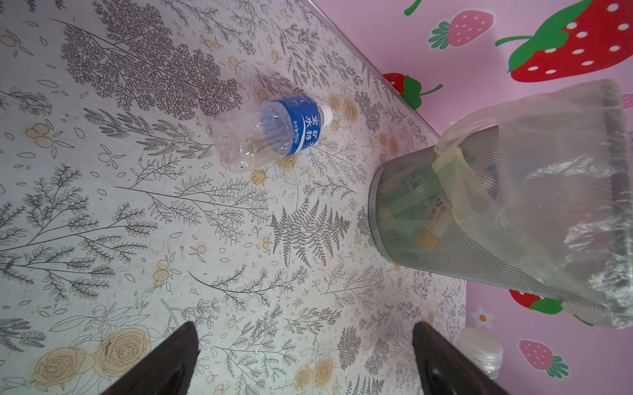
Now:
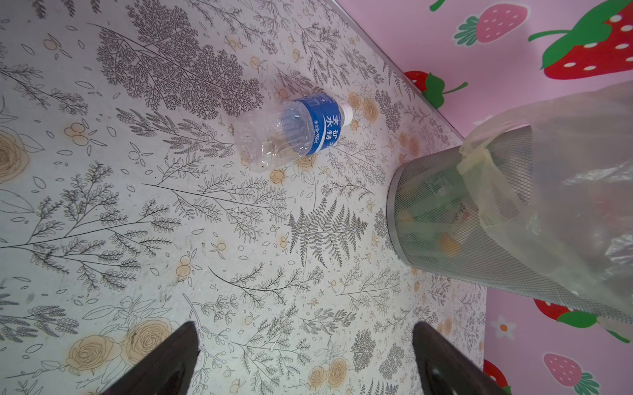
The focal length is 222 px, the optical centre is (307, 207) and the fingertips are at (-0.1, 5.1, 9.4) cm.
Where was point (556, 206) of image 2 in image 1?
[520, 199]
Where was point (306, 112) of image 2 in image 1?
[285, 112]
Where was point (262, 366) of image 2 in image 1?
[246, 369]
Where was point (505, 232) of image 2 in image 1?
[476, 225]
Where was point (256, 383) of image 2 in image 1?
[241, 387]
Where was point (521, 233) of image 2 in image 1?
[491, 226]
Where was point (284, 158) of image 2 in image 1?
[264, 158]
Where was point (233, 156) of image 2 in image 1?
[212, 157]
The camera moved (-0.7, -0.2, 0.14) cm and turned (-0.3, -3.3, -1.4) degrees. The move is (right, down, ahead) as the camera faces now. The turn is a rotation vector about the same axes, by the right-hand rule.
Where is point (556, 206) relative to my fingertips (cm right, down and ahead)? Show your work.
In image 1: (520, 199)
Lens distortion: small, but non-square pixels can throw off triangulation
Estimated depth ≈ 20.7 cm
Right of the camera = (x − centre x) × depth ÷ focal length = (556 − 307) × 20.7 ÷ 222 = 23.2 cm
Down from the camera = (y − centre y) × depth ÷ focal length = (206 − 207) × 20.7 ÷ 222 = -0.1 cm
From the fingertips = (right, down, depth) − fingertips = (23.2, -0.1, 20.7) − (-0.1, 5.1, 9.4) = (23.3, -5.2, 11.3) cm
Between the fingers? no
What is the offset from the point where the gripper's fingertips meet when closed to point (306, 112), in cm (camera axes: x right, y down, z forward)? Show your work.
In image 1: (285, 112)
Lens distortion: small
With the camera's turn undone = (285, 112) rotated by (0.3, 3.3, 1.4) degrees = (300, 111)
Disparity in x = 300 − 306 = -6 px, too small to triangulate
Estimated depth ≈ 24.9 cm
Right of the camera ≈ -0.1 cm
Down from the camera ≈ -10.0 cm
From the fingertips = (right, down, depth) − fingertips = (-0.1, -10.0, 24.9) − (-0.1, 5.1, 9.4) = (0.0, -15.1, 15.5) cm
Between the fingers? no
